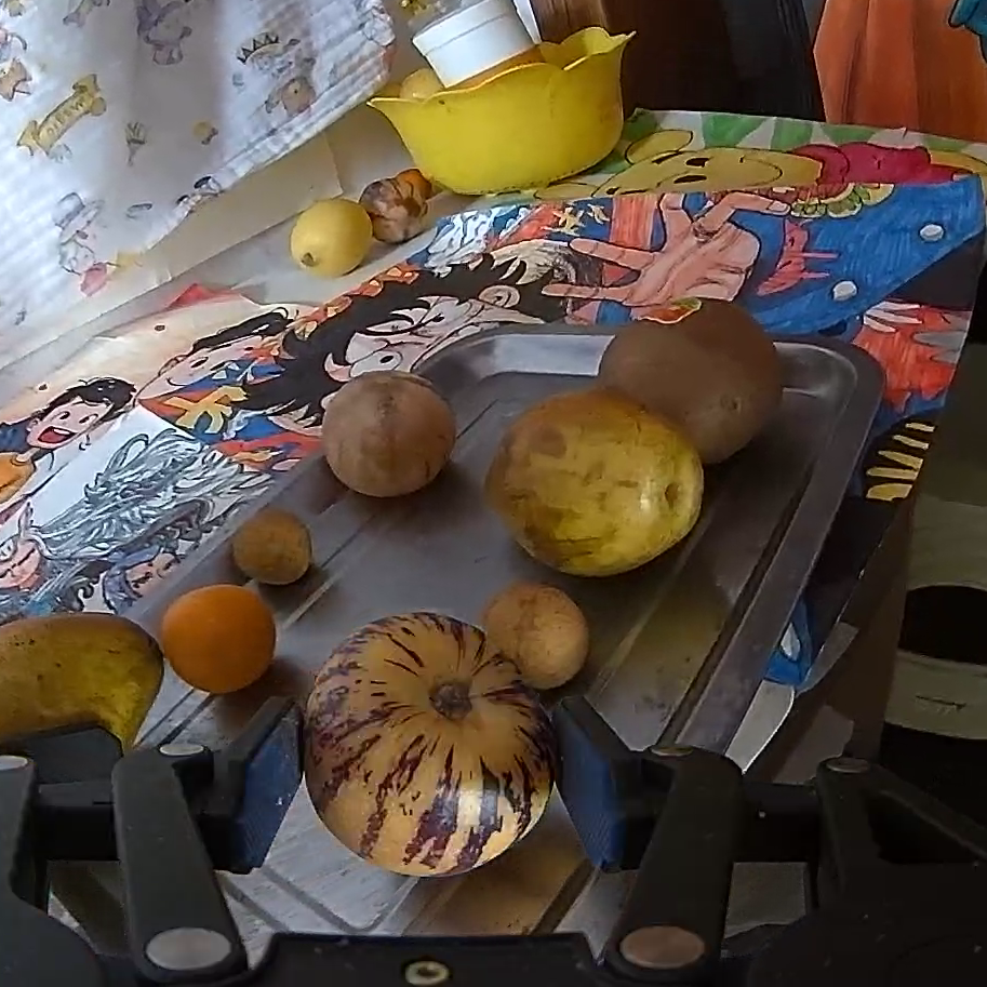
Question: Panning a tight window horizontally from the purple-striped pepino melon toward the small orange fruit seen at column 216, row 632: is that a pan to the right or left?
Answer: left

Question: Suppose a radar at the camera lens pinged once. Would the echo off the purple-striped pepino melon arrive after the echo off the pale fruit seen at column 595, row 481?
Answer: no

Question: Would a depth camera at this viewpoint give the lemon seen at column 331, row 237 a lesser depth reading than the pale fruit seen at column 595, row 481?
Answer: no

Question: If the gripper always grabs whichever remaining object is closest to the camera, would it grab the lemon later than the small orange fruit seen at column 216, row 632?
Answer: yes

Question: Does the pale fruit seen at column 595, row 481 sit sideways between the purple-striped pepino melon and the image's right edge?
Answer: yes

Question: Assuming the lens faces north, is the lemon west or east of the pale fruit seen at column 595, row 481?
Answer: west

